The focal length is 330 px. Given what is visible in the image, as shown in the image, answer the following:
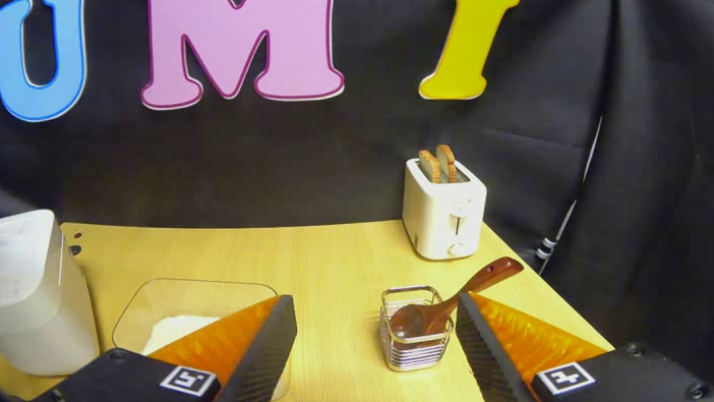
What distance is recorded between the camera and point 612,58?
18.32 inches

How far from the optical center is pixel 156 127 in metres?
0.50

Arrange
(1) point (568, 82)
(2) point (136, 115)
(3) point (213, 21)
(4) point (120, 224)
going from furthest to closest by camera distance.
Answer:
(4) point (120, 224) > (1) point (568, 82) > (2) point (136, 115) > (3) point (213, 21)

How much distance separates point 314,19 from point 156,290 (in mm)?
515

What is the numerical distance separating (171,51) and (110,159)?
30.5 centimetres

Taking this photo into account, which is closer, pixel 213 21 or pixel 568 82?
pixel 213 21

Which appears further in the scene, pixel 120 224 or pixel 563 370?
pixel 120 224

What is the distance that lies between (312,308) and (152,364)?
389 mm

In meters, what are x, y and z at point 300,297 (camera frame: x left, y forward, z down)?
(0.084, 0.466, 0.166)

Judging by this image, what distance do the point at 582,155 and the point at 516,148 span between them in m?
0.19

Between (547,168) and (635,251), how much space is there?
12.71 inches

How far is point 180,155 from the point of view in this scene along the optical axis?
0.56 metres

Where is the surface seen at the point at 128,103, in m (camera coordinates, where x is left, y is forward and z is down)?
(0.408, 0.449, -0.178)

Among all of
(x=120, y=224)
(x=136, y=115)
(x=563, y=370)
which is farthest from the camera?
(x=120, y=224)

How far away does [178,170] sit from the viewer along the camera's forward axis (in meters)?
0.58

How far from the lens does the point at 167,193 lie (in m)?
0.61

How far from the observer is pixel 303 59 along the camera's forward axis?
0.47 metres

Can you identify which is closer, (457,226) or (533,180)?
(457,226)

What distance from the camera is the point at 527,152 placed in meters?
0.66

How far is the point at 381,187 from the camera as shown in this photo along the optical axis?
68.1 cm

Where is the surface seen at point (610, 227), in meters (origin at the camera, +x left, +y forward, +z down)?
(-0.571, 0.577, 0.092)

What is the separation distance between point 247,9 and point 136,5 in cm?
19.9

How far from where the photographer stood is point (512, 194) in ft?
2.42
